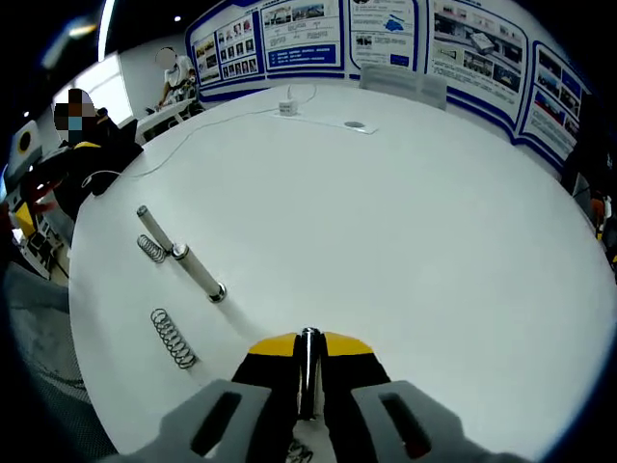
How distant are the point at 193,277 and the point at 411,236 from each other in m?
0.179

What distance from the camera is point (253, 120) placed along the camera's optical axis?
43.0 cm

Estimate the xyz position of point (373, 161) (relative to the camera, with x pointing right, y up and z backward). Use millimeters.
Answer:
(85, 107, -259)

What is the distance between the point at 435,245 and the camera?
0.534 ft

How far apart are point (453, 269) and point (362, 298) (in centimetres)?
9.0

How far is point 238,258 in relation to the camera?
164mm

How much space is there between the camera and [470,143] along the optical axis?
13.95 inches

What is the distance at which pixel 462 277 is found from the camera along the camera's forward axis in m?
0.139

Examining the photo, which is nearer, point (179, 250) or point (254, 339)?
point (179, 250)

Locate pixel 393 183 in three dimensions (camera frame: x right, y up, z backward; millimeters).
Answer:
(98, 66, -224)

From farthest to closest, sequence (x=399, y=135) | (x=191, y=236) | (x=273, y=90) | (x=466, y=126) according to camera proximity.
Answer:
(x=273, y=90) → (x=466, y=126) → (x=399, y=135) → (x=191, y=236)

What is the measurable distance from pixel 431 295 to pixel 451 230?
0.085m

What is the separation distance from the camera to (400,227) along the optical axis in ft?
0.586

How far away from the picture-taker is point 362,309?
0.132m

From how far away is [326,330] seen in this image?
4.88 inches

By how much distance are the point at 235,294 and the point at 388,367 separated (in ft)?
0.392

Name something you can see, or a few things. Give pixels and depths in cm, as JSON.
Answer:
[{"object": "thin metal pin", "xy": [308, 370], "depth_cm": 9.4}]

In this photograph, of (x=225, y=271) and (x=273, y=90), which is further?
(x=273, y=90)
